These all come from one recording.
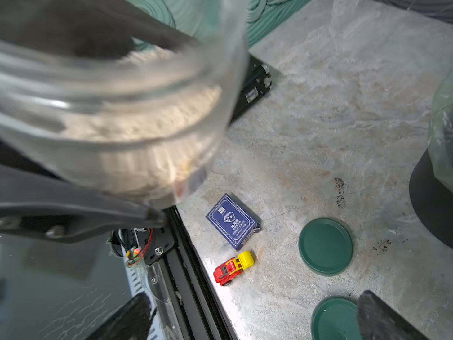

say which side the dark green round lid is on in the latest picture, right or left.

right

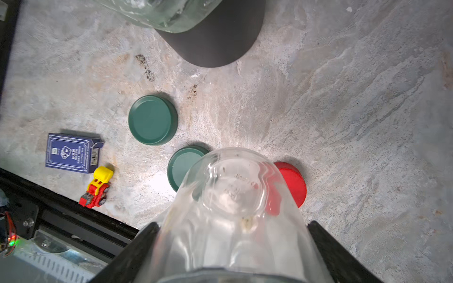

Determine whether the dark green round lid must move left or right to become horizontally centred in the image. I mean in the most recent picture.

right

